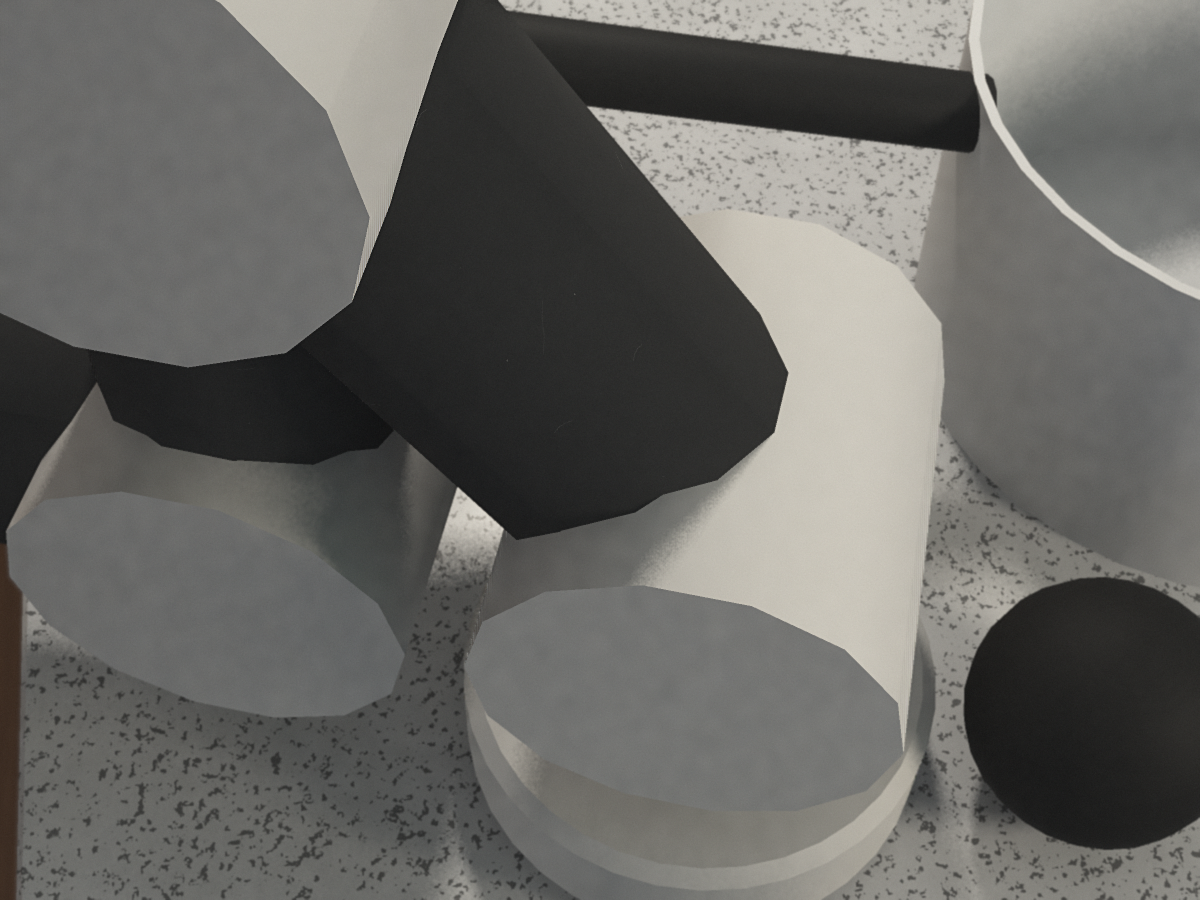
Q1. From where this photo was taken, how far away is the ball seen at column 1091, row 712? Tell me briefly.
A1. Approximately 16.0 inches.

Q2. How far from the camera would you say the point at column 1026, row 736 is? Answer in a sentence.
A2. I'd estimate 16.3 inches.

Q3. Please tell me the depth of the point at column 907, row 34 as seen from the camera. Tell me briefly.
A3. Estimated at 25.5 inches.

Q4. I'd like the distance from the camera to the point at column 337, row 617. Answer in a sentence.
A4. The depth is 14.9 inches.

